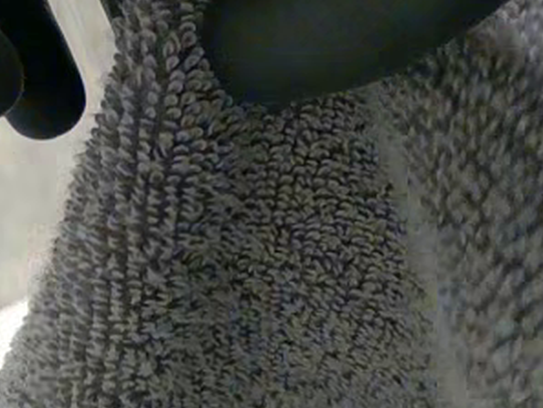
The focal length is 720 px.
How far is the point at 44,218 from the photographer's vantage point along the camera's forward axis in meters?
0.632

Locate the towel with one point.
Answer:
[320, 302]

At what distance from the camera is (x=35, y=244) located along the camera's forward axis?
0.630 metres

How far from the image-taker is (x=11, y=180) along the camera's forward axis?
612 millimetres

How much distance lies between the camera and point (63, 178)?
0.635 metres
